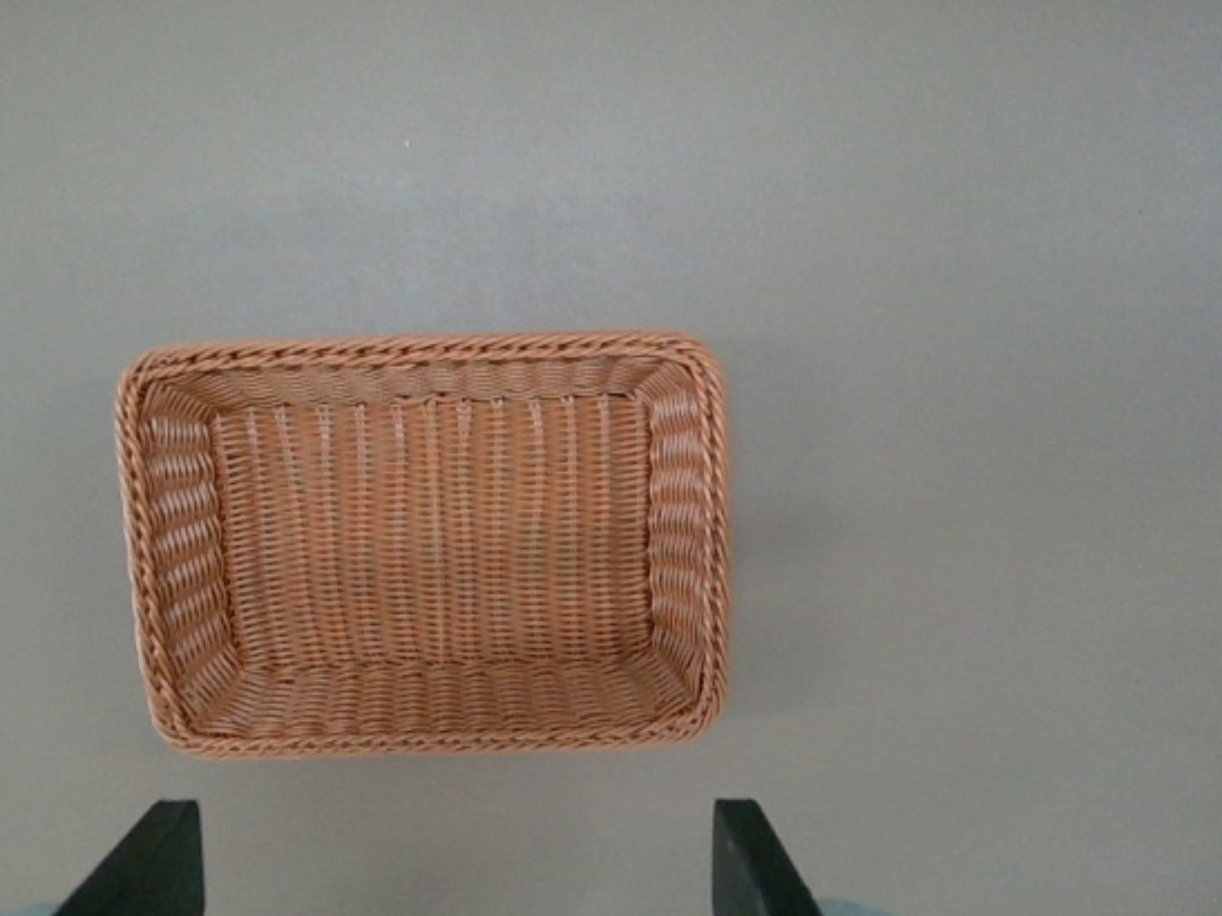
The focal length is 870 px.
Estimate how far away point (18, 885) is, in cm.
58.1
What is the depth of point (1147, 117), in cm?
51.6
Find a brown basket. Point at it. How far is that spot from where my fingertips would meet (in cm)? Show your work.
Where the fingertips would meet: pixel (459, 819), depth ≈ 16.4 cm
Brown basket: pixel (409, 544), depth ≈ 54.9 cm
Forward = object depth - fingertip depth = 54.9 - 16.4 = 38.5 cm
Right of the fingertips ≈ -5.6 cm
Down from the fingertips ≈ -3.0 cm
Straight-line distance = √(forward² + right² + down²) = √(38.5² + (-5.6)² + (-3.0)²) = 39.0 cm
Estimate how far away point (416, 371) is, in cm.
49.3
